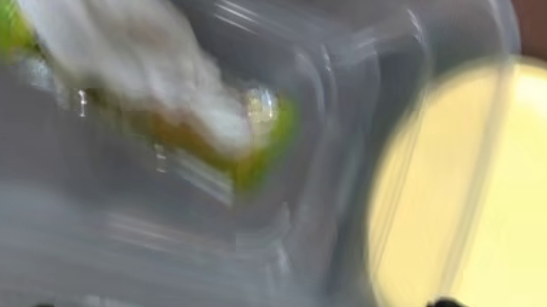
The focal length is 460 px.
**Question:** Which is nearest the camera out of the point at x=26, y=111 and the point at x=398, y=43?
**Answer:** The point at x=26, y=111

**Question:** What's the distance from my viewpoint to the point at x=340, y=239? Roughly is fine. Spell it out.
**Answer:** Twenty-five centimetres

**Question:** Of the point at x=205, y=4 and the point at x=539, y=125, which has the smaller depth?
**Answer:** The point at x=205, y=4

**Question:** Depth estimate for the point at x=382, y=148, please. Roughly is fine. Spell it out.
**Answer:** Twenty-four centimetres

**Question:** Checking: how far is the point at x=39, y=228 from my camera right now? Roughly is fine. Spell it out.
**Answer:** Twenty centimetres

